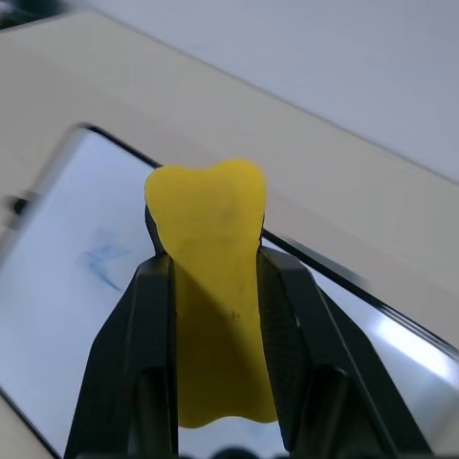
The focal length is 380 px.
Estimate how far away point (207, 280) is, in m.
0.094
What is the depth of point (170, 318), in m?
0.070
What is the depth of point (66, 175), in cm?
28.3
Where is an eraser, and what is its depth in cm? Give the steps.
Pixel: (212, 278)
Endpoints: (204, 169), (222, 415)
Apparent size = √((222 − 204)² + (415 − 169)²) = 247 px
Actual size ≈ 6.4 cm
Distance from the camera = focal length × actual size ÷ apparent size = 380 × 6.4 ÷ 247 = 9.8 cm
